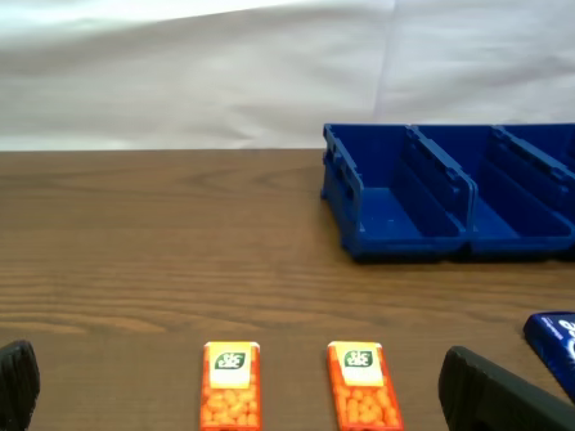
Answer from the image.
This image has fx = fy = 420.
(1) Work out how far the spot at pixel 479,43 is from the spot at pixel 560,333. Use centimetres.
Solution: 40.8 centimetres
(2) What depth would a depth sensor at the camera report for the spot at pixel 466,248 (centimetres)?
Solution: 39.2 centimetres
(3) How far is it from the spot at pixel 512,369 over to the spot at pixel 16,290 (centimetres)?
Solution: 39.0 centimetres
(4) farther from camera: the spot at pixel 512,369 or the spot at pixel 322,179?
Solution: the spot at pixel 322,179
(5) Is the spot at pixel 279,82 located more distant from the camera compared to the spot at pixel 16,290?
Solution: yes
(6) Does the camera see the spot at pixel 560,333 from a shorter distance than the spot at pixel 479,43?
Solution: yes
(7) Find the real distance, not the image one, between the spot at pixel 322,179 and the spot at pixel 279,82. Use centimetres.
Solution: 14.5 centimetres
